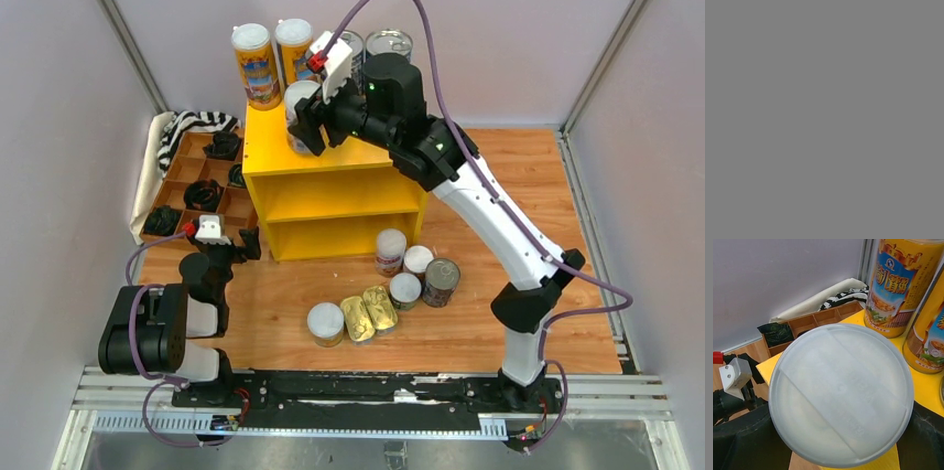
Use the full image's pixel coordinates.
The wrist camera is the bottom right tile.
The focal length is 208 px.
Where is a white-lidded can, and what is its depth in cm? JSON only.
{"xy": [841, 393], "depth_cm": 9.5}
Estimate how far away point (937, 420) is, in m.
0.087
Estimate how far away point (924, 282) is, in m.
0.220
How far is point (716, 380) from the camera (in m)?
0.593
